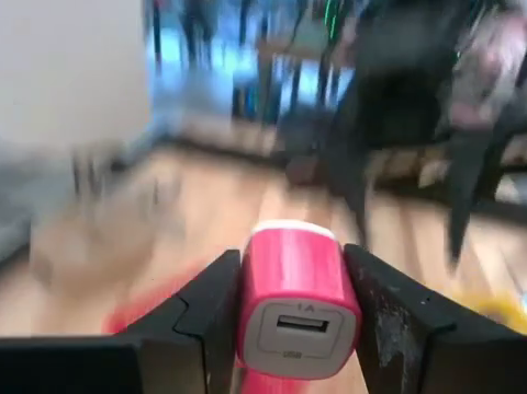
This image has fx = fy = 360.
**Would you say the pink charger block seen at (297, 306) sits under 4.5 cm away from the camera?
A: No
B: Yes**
A

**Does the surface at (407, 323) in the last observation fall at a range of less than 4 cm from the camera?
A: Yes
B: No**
B

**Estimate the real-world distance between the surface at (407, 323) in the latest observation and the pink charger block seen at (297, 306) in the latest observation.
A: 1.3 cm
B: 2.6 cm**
B

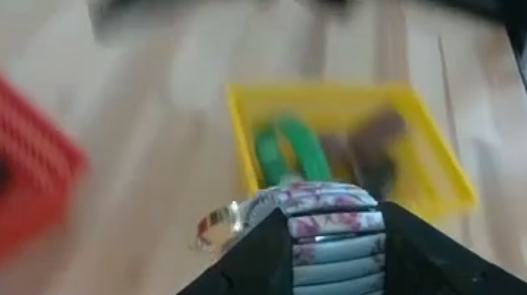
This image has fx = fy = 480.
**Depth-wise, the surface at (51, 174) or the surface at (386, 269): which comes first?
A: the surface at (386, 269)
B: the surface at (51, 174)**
A

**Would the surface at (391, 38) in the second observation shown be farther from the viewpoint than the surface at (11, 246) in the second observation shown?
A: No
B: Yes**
B

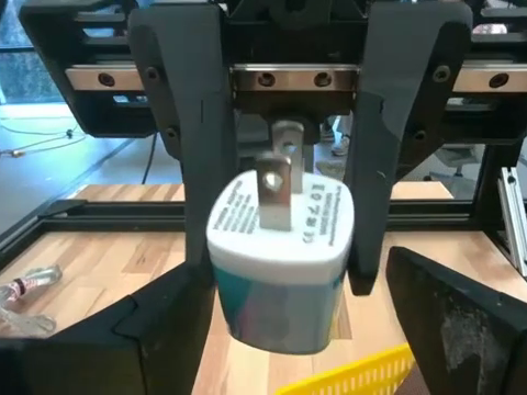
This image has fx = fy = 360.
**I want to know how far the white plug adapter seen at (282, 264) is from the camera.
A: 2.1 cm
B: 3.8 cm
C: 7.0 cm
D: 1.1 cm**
C

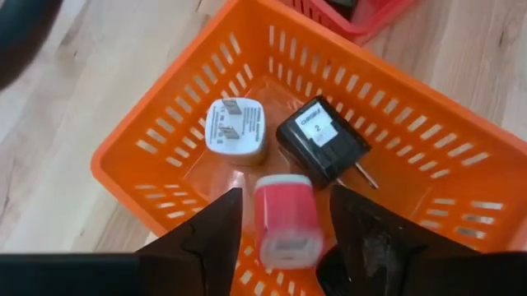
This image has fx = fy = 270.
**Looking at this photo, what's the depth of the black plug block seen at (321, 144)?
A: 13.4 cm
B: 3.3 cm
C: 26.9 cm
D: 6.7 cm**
A

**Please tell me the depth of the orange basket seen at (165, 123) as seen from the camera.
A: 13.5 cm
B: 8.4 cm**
A

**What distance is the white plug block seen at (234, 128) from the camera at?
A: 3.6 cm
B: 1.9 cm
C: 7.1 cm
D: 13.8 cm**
D

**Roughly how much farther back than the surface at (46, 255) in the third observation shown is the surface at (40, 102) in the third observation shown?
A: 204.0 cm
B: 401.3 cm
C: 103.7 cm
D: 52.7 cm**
B

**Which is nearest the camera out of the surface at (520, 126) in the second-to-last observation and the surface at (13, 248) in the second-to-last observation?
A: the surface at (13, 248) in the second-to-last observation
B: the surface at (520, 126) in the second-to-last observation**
B

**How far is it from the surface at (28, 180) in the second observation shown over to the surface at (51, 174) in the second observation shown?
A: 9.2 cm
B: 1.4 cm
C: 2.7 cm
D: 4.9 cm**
C

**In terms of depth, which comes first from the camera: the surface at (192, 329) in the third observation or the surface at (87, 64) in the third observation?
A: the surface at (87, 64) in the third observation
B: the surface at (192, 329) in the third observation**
B

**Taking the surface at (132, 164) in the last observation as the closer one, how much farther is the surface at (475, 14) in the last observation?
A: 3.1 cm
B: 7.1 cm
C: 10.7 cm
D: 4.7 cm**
D

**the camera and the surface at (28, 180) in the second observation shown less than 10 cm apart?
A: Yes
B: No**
B

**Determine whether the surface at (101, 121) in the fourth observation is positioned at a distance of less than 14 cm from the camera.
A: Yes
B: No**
B

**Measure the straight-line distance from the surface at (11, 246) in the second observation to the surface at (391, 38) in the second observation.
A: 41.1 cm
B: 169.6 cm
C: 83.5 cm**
A

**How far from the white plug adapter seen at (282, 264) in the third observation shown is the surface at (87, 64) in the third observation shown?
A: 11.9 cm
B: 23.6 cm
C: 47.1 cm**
A

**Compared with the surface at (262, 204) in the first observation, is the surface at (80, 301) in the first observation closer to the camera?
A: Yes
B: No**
A

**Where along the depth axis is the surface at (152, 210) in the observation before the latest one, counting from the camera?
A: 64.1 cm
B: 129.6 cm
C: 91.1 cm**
A

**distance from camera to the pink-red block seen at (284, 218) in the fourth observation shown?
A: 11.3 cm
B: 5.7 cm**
A

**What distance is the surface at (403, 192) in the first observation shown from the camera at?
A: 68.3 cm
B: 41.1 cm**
A

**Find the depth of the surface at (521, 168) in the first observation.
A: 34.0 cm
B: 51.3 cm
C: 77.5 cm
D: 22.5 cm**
D

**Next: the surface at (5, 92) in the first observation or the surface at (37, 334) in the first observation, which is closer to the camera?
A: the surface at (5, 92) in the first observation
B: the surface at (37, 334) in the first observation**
A

